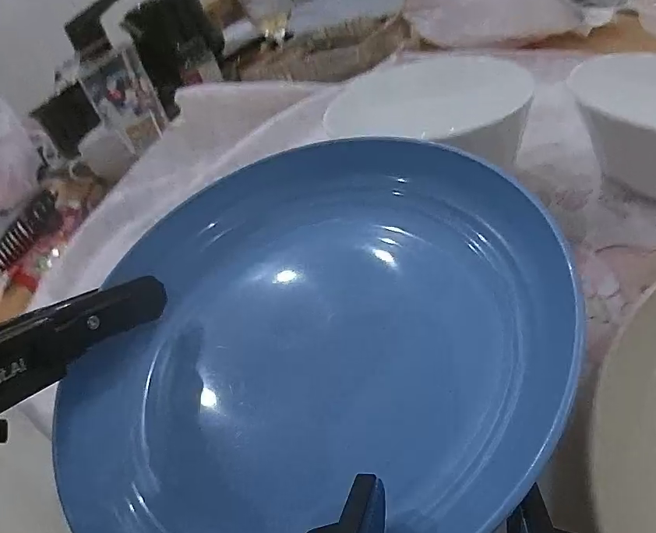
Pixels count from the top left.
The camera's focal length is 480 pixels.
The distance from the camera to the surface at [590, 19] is 433 mm.
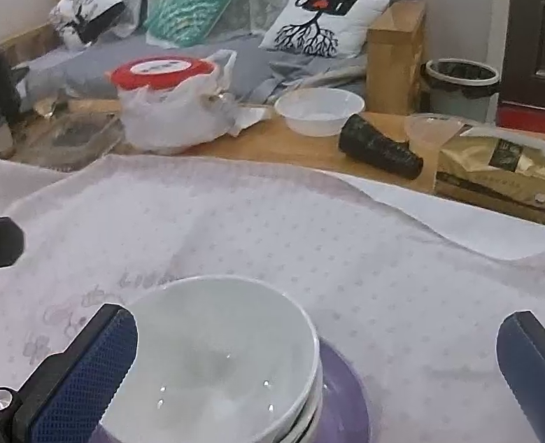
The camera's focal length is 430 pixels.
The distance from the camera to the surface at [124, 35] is 1945 mm.
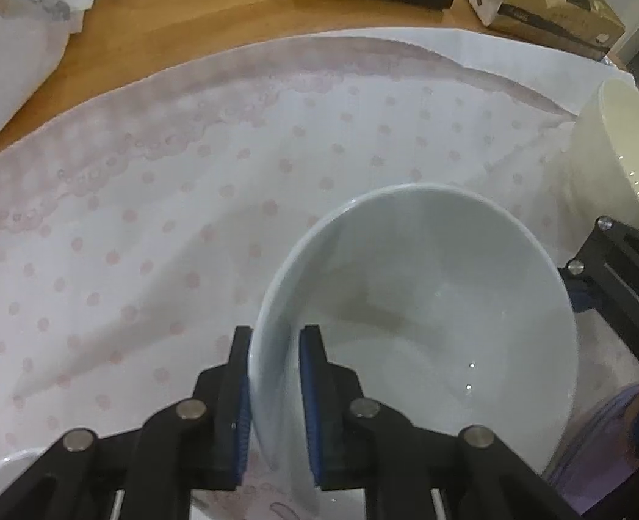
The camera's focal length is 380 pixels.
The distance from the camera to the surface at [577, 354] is 111 mm.
